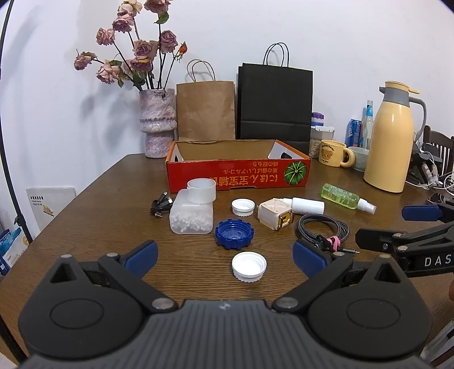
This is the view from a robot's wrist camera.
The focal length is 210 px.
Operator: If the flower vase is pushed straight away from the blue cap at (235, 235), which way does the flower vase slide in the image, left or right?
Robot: left
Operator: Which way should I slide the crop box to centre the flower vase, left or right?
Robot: left
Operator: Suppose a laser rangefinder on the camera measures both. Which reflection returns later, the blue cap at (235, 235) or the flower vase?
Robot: the flower vase
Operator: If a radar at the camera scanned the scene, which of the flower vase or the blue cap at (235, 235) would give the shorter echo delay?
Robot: the blue cap
